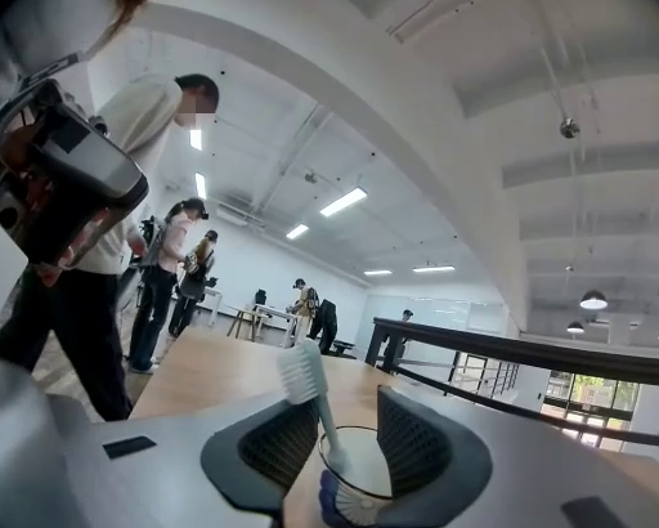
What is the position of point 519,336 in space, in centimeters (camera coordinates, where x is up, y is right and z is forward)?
(-223.5, 631.5, 454.1)

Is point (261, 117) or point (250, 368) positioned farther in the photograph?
point (261, 117)

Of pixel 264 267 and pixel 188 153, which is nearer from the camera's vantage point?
pixel 188 153

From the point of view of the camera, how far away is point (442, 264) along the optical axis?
5695mm

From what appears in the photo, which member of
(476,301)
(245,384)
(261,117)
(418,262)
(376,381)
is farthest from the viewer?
(418,262)

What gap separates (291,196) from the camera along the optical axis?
5392 millimetres

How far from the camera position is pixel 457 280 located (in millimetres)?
5470

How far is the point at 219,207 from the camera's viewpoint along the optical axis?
5703mm

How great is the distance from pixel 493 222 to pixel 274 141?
12.705 feet

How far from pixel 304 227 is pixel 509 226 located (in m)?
4.671

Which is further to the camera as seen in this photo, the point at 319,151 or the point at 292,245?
the point at 292,245

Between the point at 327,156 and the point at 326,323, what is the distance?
310.5 centimetres

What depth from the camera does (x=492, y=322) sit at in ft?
14.646

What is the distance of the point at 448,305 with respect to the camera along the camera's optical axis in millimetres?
5367

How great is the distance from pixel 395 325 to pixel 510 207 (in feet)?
12.972

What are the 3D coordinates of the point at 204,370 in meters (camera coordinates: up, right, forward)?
(-0.208, -0.260, 0.327)

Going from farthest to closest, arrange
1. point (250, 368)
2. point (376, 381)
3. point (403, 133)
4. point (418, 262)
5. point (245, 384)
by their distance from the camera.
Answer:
point (418, 262)
point (403, 133)
point (376, 381)
point (250, 368)
point (245, 384)

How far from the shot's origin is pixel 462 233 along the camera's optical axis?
1.913 metres

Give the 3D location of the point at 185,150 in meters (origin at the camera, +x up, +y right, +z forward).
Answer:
(2.821, -3.444, 3.906)

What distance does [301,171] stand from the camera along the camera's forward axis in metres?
4.295

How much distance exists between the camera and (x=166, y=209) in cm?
519.4

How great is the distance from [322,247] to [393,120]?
6220 mm

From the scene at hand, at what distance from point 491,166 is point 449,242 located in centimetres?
286.0
